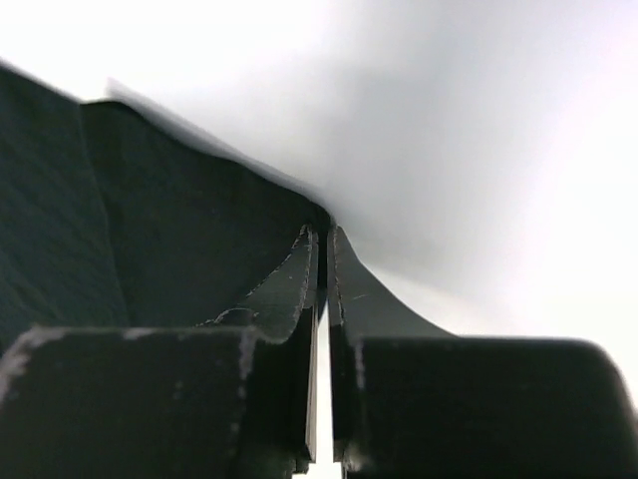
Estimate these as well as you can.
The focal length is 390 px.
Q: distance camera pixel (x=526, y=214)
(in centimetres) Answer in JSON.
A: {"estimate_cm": 13.6}
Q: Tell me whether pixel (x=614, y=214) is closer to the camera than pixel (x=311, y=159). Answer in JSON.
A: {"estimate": true}
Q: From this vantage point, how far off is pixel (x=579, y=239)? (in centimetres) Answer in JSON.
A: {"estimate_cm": 13.2}
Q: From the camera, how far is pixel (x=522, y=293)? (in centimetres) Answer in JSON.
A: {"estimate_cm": 14.8}
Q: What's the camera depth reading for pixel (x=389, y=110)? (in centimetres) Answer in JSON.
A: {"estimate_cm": 14.0}
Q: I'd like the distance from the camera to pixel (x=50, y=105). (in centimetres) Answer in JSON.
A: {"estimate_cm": 19.4}
